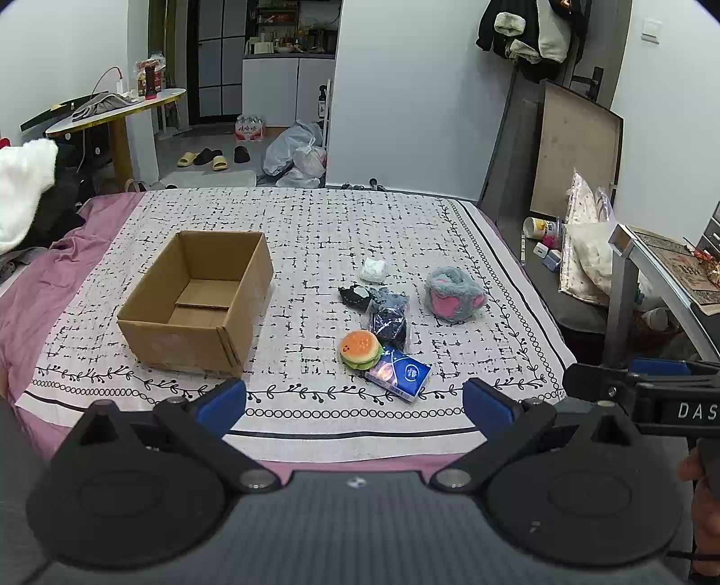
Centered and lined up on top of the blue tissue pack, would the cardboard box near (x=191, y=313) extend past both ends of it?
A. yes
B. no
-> A
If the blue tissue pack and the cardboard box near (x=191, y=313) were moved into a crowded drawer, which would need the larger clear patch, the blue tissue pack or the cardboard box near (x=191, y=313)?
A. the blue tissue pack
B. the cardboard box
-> B
